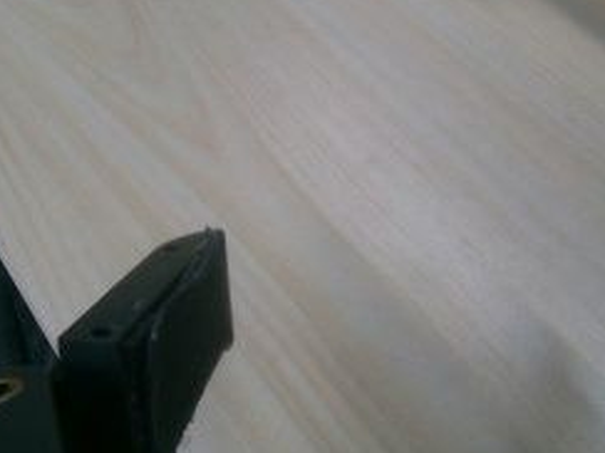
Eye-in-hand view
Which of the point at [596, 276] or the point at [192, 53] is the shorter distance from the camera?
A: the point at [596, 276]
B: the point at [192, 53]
A
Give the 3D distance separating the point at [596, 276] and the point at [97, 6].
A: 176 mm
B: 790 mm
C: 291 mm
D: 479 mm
A
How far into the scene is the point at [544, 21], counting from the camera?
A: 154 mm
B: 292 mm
A
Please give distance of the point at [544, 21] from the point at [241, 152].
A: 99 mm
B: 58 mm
A
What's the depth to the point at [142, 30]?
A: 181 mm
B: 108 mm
A
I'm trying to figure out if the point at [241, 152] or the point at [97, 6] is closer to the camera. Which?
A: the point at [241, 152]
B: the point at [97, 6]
A
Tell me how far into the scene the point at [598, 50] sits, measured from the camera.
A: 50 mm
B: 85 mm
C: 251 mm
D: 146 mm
D
